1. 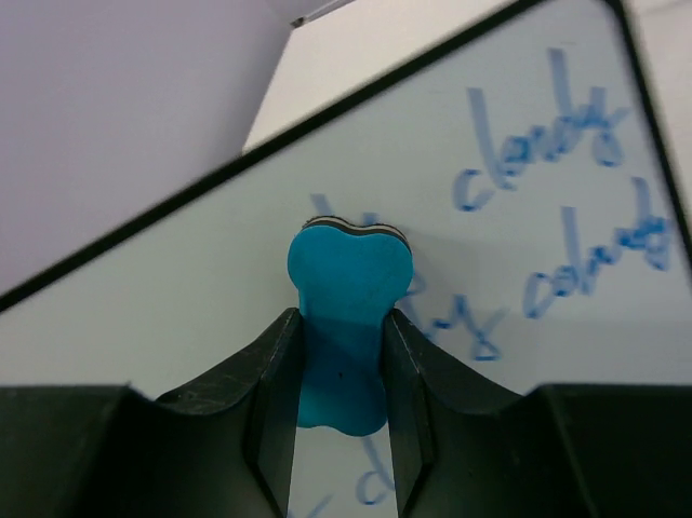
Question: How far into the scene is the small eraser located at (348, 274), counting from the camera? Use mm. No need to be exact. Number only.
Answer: 134

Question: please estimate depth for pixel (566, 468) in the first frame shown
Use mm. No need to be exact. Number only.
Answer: 31

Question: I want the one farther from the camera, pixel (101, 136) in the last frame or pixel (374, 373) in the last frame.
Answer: pixel (101, 136) in the last frame

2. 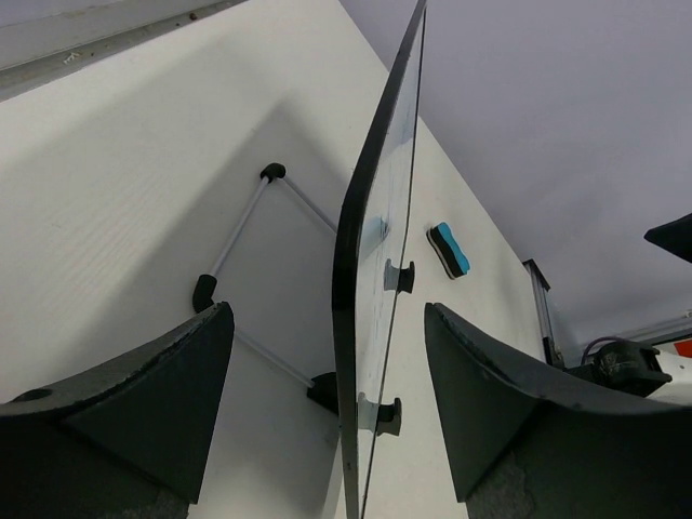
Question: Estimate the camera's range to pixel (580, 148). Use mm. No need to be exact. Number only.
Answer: 778

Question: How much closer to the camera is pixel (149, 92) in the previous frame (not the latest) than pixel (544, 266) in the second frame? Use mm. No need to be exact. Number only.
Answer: 343

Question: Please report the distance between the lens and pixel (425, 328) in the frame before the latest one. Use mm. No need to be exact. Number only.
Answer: 155

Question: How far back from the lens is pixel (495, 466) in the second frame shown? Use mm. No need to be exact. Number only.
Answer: 83

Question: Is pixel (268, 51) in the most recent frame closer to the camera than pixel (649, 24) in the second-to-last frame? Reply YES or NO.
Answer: NO

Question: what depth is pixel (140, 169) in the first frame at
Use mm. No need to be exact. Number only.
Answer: 612

